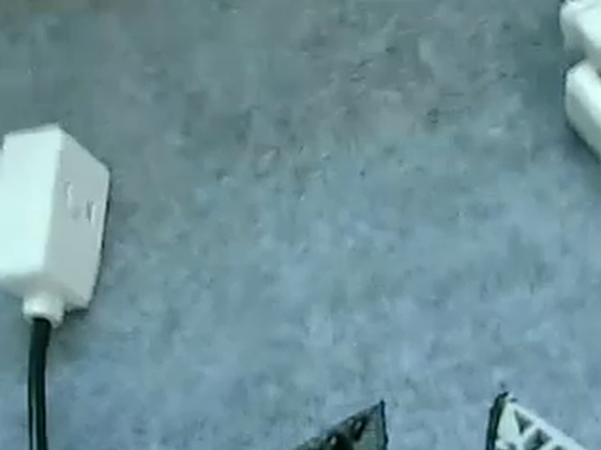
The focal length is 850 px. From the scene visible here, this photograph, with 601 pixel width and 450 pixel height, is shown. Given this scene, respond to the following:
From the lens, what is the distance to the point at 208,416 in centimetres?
24.6

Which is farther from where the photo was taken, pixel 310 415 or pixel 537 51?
pixel 537 51

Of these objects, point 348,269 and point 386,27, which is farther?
point 386,27

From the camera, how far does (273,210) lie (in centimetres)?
27.1

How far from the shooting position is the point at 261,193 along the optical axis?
0.28 m

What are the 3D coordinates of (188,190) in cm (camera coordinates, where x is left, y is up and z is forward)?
(3.6, 1.1, 28.6)

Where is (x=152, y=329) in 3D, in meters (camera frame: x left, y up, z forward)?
(0.045, -0.032, 0.266)

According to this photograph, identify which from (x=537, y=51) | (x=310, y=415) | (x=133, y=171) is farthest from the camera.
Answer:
(x=133, y=171)

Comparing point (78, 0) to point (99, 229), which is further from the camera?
point (78, 0)

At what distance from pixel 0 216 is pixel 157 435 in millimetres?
80

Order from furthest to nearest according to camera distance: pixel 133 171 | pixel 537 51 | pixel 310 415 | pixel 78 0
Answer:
pixel 78 0, pixel 133 171, pixel 537 51, pixel 310 415

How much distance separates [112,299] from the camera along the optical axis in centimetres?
27.6

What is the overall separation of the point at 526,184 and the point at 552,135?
0.70 inches

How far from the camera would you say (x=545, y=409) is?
8.41 inches

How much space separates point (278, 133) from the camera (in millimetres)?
284

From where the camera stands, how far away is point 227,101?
0.975 feet

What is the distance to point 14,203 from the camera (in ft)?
0.88

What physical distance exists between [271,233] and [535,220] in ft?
0.27

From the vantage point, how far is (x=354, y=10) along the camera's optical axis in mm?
297

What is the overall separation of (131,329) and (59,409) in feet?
0.10

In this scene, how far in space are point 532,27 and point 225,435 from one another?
0.16m

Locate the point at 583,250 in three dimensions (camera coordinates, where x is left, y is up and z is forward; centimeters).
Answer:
(-7.8, -0.7, 23.0)

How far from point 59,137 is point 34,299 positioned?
0.164ft
